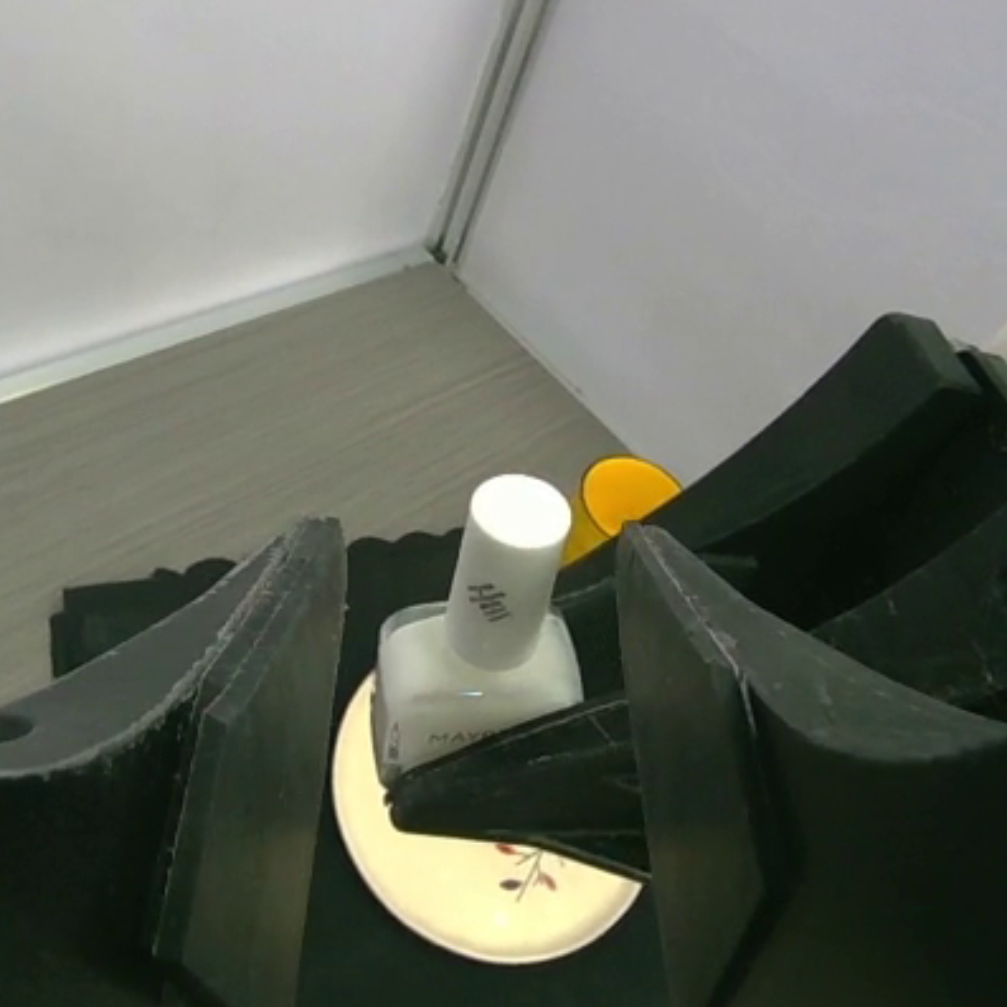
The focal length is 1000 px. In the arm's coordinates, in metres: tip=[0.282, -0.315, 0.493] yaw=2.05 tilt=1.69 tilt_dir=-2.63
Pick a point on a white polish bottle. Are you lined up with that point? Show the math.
White polish bottle: at (480, 660)
Spot straight below the gripper: (461, 585)
Offset right in the image ≈ 0.007 m
Offset up in the image ≈ -0.001 m
Image right, in the arm's axes = (cos(yaw), sin(yaw)) = (cos(2.05), sin(2.05)) = (-0.461, 0.887)
Image up, in the arm's axes = (-sin(yaw), cos(yaw)) = (-0.887, -0.461)
Move = offset right × image right + offset up × image up = 0.007 × (-0.461, 0.887) + (-0.001) × (-0.887, -0.461) = (-0.002, 0.007) m
Target = tip + move = (0.282, -0.315) + (-0.002, 0.007) = (0.280, -0.308) m
Distance to move = √((-0.002)² + 0.007²) = 0.007 m
Lined up (within 0.02 m)? 0.007 < 0.02, so yes
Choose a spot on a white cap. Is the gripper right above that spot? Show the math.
White cap: at (518, 518)
Spot straight below the gripper: (461, 585)
Offset right in the image ≈ 0.005 m
Offset up in the image ≈ 0.004 m
Image right, in the arm's axes = (cos(yaw), sin(yaw)) = (cos(2.05), sin(2.05)) = (-0.461, 0.887)
Image up, in the arm's axes = (-sin(yaw), cos(yaw)) = (-0.887, -0.461)
Move = offset right × image right + offset up × image up = 0.005 × (-0.461, 0.887) + 0.004 × (-0.887, -0.461) = (-0.006, 0.003) m
Target = tip + move = (0.282, -0.315) + (-0.006, 0.003) = (0.276, -0.312) m
Distance to move = √((-0.006)² + 0.003²) = 0.007 m
Lined up (within 0.02 m)? 0.007 < 0.02, so yes
